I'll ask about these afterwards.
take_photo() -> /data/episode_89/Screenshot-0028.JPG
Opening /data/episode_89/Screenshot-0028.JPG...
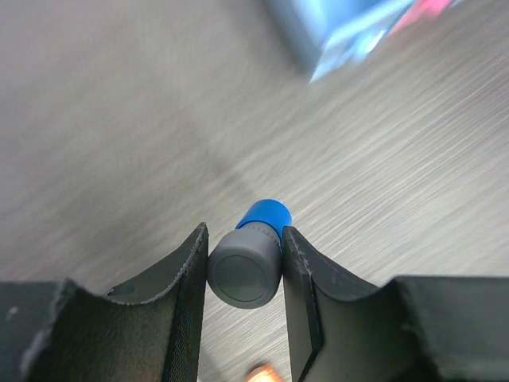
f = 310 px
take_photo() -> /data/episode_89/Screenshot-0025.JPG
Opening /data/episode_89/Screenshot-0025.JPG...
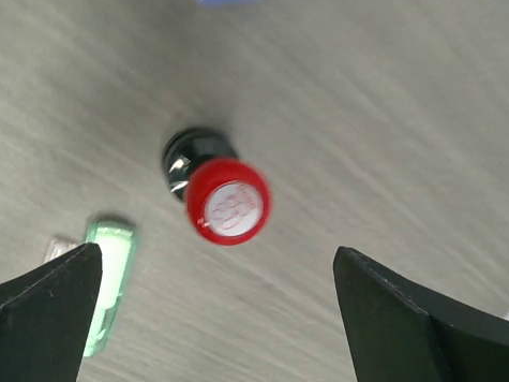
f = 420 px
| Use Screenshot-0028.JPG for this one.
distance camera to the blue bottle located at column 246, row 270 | 5.0 inches |
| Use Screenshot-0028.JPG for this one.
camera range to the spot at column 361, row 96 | 10.9 inches |
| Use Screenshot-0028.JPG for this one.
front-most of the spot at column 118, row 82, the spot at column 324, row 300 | the spot at column 324, row 300 |
